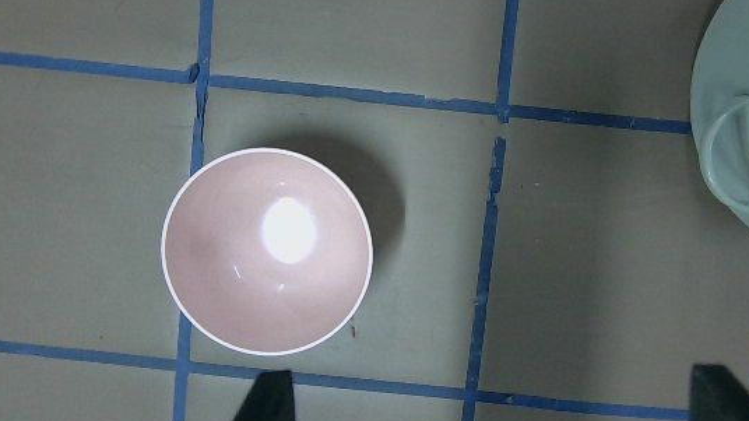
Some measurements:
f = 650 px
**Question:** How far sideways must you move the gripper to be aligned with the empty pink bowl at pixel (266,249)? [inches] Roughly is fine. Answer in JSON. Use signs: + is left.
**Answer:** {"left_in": 6}

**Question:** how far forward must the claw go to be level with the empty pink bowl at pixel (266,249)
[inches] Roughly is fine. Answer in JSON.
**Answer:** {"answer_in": 14}

